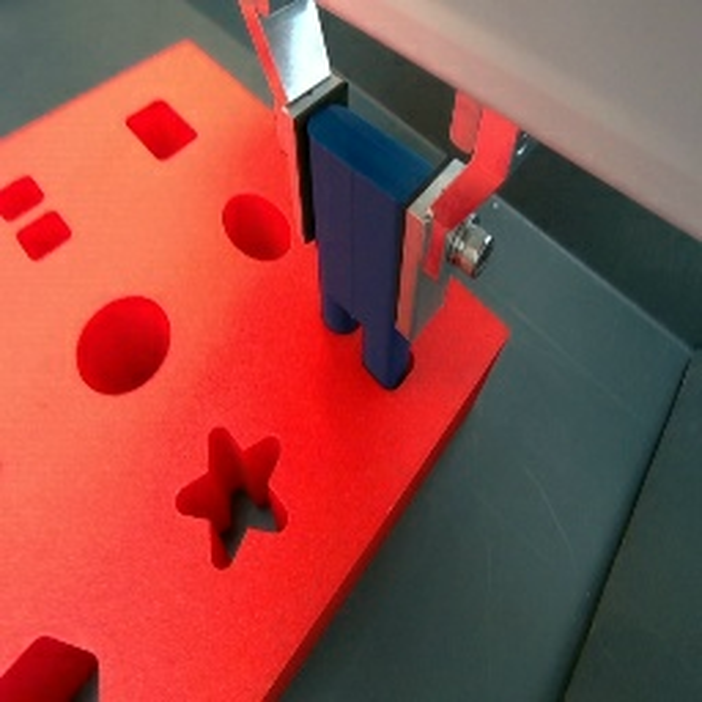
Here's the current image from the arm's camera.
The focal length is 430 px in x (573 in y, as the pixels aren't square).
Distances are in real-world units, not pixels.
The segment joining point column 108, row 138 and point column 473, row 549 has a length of 9.2 in.
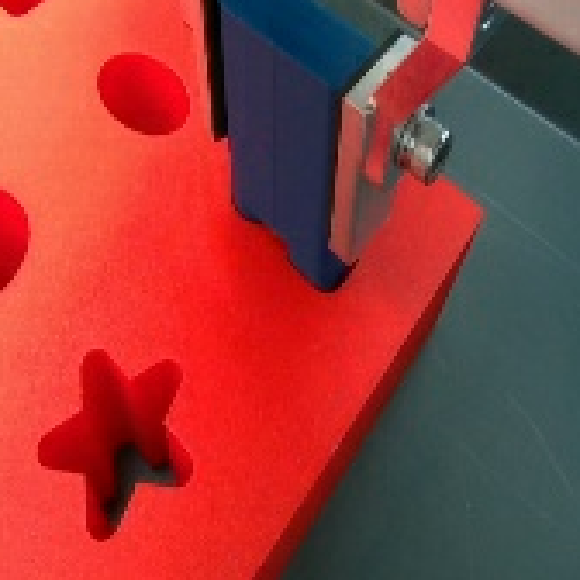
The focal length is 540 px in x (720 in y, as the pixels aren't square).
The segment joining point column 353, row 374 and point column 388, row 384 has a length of 1.1 in.
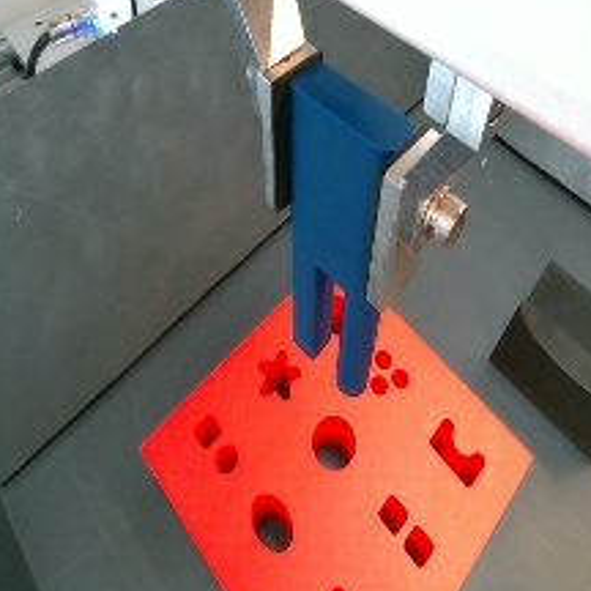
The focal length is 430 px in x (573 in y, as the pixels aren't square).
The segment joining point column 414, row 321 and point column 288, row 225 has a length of 6.8 in.
